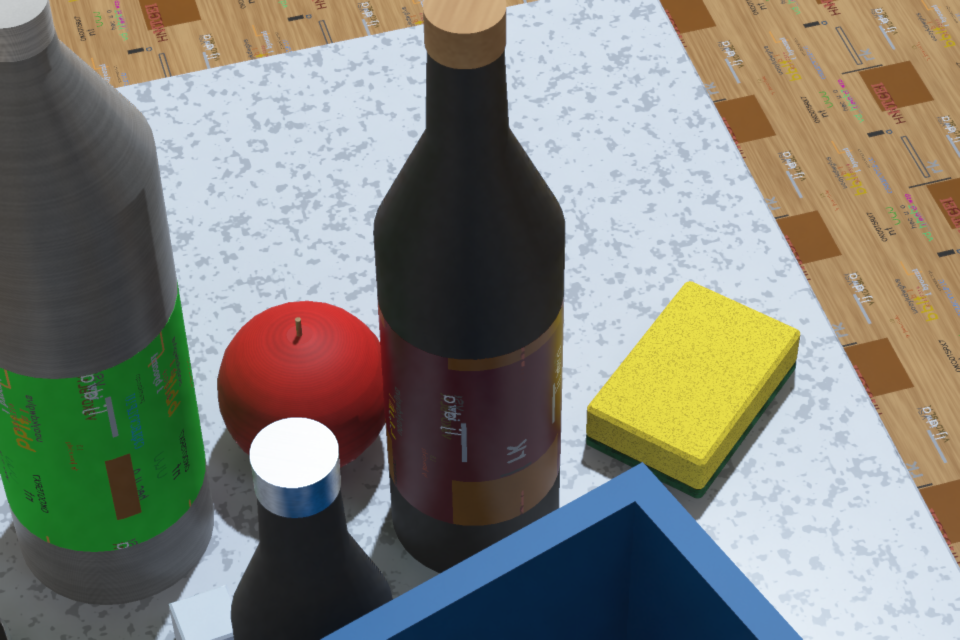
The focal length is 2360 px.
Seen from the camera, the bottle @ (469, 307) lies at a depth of 91.0 centimetres.
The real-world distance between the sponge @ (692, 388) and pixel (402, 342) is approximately 19.0 centimetres.
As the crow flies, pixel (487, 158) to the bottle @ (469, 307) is 6.2 centimetres.
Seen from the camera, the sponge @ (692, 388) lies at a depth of 108.1 centimetres.
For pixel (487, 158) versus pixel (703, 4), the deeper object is pixel (703, 4).
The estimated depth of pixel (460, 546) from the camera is 102.8 centimetres.
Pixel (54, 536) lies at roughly 100.6 centimetres from the camera.
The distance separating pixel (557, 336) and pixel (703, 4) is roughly 129.2 centimetres.
